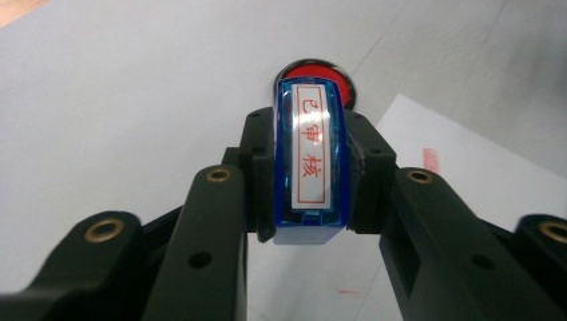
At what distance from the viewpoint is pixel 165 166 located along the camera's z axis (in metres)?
0.209

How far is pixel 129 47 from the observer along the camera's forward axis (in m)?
0.265

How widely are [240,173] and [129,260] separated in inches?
1.36

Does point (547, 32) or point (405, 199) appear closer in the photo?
point (405, 199)

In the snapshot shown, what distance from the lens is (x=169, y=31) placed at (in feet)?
0.914

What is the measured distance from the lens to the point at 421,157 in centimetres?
22.4

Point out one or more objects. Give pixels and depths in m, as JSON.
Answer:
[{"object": "blue stamp", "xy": [310, 161], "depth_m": 0.096}]

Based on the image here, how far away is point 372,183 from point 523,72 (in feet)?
0.973

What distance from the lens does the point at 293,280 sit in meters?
0.175

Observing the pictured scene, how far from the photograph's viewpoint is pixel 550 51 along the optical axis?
0.971 feet

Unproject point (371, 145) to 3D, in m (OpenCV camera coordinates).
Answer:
(0.028, -0.005, 0.090)

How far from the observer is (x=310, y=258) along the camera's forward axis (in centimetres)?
18.2

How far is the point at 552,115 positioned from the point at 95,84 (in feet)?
1.303

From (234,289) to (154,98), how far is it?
226 millimetres

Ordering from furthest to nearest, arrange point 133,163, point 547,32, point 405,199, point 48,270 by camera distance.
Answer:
point 547,32
point 133,163
point 405,199
point 48,270

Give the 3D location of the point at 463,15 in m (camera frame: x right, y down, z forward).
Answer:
(0.201, -0.160, 0.318)

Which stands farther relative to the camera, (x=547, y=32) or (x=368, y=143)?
(x=547, y=32)

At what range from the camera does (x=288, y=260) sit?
0.181 m
